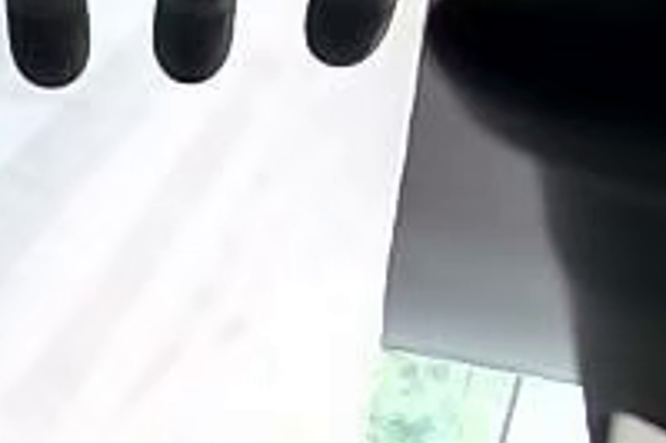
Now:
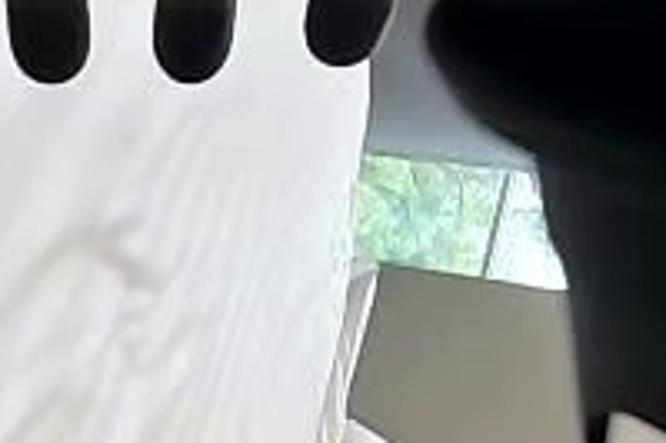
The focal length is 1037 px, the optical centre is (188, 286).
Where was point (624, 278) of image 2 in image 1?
on the gripper
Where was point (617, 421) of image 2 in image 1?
on the gripper
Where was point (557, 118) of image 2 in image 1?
on the gripper
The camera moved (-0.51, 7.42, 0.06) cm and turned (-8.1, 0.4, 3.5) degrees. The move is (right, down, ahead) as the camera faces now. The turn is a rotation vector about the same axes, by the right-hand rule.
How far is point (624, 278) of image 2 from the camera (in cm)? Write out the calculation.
Match in image 1: it moves with the camera, so can't triangulate
Depth by eye ≈ 6.6 cm
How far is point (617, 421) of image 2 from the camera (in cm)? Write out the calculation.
Match in image 1: it moves with the camera, so can't triangulate
Depth by eye ≈ 7.5 cm
